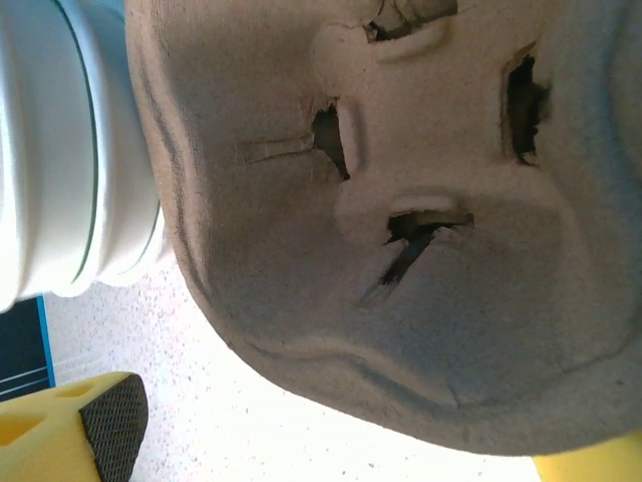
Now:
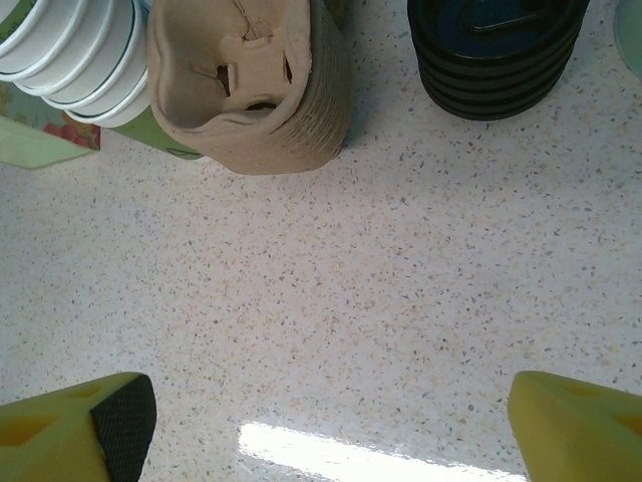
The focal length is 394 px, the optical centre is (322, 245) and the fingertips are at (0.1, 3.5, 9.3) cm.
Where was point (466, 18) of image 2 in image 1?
out of view
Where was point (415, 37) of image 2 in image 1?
out of view
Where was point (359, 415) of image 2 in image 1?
out of view
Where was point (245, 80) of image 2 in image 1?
[384, 147]
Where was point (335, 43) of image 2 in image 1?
out of view
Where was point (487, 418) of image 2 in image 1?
out of view
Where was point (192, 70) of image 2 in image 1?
[252, 159]
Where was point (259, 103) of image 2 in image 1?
[428, 215]
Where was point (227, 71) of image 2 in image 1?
[336, 122]
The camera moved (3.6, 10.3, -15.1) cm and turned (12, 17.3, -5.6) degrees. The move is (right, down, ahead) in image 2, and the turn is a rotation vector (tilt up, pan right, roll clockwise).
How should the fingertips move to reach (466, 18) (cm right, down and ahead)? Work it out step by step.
In image 1: out of view, so can't triangulate
Depth by eye ≈ 22.5 cm
Right of the camera ≈ 8.4 cm
Down from the camera ≈ -13.1 cm
Offset = (right, down, depth) - fingertips = (8.4, -13.1, 22.5) - (0.1, 3.5, 9.3) = (8.3, -16.6, 13.2) cm
Is that point where the fingertips would close? no
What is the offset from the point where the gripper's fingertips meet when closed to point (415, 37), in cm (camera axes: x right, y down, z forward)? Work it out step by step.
In image 1: out of view, so can't triangulate
Depth by eye ≈ 21.9 cm
Right of the camera = (x - centre x) · depth / focal length = (415 - 322) · 21.9 / 394 = 5.2 cm
Down from the camera = (y - centre y) · depth / focal length = (37 - 245) · 21.9 / 394 = -11.6 cm
Offset = (right, down, depth) - fingertips = (5.2, -11.6, 21.9) - (0.1, 3.5, 9.3) = (5.1, -15.1, 12.6) cm
Is that point where the fingertips would close? no
